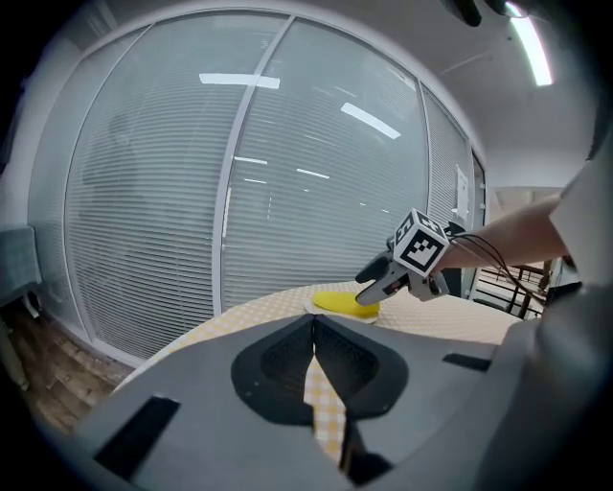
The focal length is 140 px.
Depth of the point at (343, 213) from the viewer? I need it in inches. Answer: Around 23.7 in.
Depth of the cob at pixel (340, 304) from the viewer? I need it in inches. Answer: Around 12.2 in.
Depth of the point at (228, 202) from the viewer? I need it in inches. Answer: Around 18.2 in.
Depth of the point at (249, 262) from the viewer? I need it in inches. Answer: Around 20.5 in.
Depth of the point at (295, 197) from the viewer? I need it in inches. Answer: Around 21.0 in.
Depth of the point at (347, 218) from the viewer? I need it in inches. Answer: Around 24.1 in.
